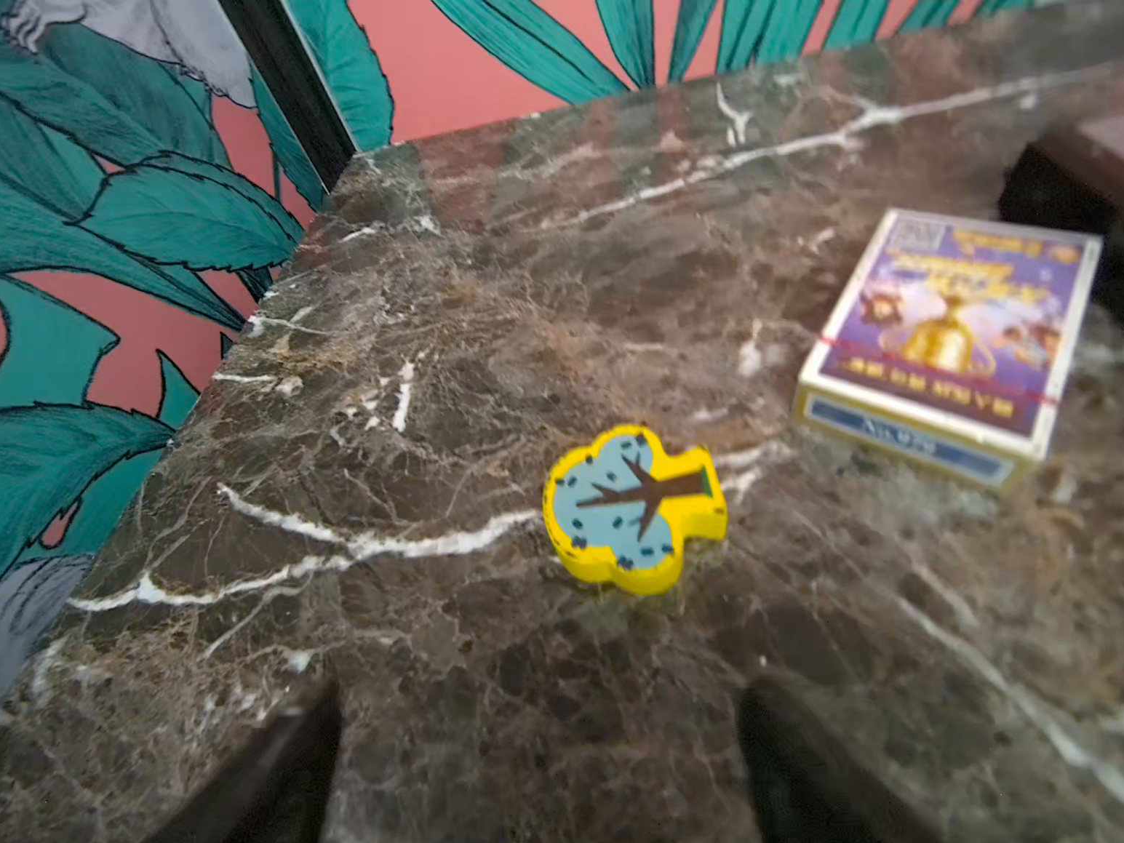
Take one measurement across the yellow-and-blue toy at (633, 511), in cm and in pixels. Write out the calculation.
Real span ~ 5.3 cm
Opposite edges: (557, 550), (715, 471)
Span in pixels = sqrt((715 - 557)**2 + (550 - 471)**2) = 177 px
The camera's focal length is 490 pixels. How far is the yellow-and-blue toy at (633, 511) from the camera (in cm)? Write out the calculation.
Depth = focal length * real span / span in pixels = 490 * 5.3 / 177 = 14.7 cm
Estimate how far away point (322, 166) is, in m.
0.423
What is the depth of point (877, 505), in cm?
14.6
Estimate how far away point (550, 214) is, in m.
0.282
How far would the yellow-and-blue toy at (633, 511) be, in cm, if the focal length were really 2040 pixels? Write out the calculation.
Depth = focal length * real span / span in pixels = 2040 * 5.3 / 177 = 61.1 cm
